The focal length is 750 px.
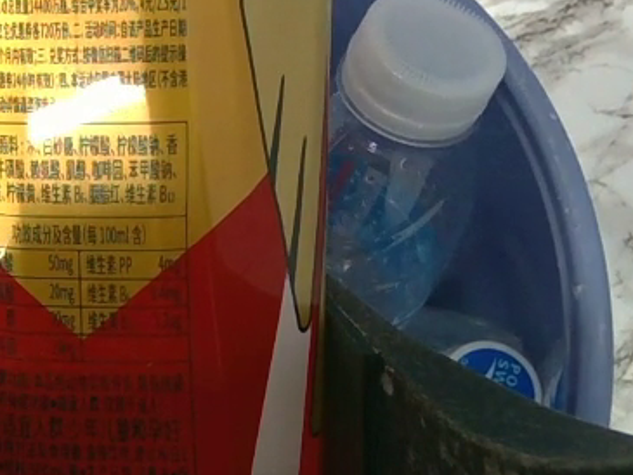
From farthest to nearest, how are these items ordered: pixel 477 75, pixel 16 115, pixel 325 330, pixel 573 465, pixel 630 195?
1. pixel 630 195
2. pixel 477 75
3. pixel 325 330
4. pixel 16 115
5. pixel 573 465

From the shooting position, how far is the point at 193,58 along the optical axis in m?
0.094

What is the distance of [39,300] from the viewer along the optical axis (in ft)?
0.314

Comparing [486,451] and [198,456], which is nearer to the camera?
[486,451]

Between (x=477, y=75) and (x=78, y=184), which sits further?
(x=477, y=75)

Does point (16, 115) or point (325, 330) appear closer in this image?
point (16, 115)

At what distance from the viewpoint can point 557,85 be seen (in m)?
0.446

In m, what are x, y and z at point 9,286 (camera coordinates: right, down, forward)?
(-0.041, 0.007, 0.095)

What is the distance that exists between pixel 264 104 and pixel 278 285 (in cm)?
2.5

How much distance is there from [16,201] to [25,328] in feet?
0.056

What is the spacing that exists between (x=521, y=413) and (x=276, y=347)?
35 millimetres

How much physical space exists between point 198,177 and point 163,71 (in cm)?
1.4

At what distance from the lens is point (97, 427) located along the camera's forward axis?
0.328ft

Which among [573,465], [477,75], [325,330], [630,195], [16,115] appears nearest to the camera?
[573,465]

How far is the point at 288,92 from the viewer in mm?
103

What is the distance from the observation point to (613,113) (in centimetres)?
43.6

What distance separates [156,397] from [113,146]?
0.034 meters

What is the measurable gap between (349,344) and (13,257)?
1.90 inches

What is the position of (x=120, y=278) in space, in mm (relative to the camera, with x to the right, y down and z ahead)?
(-26, 5, 97)

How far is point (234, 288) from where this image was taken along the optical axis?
0.102m

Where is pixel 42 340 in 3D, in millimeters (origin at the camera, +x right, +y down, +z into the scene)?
(-37, 14, 97)

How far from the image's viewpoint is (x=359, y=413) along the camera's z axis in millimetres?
104

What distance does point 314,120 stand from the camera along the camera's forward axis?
0.109m
